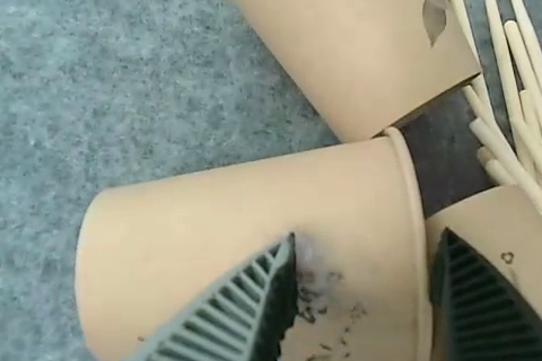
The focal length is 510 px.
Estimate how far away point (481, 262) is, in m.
0.113
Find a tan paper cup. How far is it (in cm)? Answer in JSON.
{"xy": [157, 240], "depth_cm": 14.0}
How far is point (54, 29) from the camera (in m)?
0.192
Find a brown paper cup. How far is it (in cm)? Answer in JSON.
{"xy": [498, 221], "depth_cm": 14.0}
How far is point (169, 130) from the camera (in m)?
0.193
